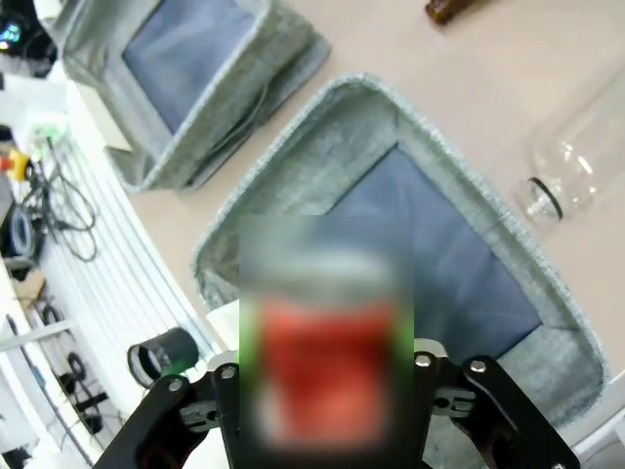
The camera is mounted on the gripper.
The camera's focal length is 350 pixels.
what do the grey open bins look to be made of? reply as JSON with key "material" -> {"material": "fabric"}
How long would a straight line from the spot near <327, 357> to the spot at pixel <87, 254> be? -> ~76.2 cm.
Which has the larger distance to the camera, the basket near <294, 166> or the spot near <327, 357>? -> The basket.
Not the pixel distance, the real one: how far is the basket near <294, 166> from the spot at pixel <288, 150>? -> ~2.6 cm.
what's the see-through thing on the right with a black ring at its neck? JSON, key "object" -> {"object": "bottle"}
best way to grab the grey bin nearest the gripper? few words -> pinch one wall at the rim
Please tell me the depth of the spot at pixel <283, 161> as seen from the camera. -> ~25.5 cm.
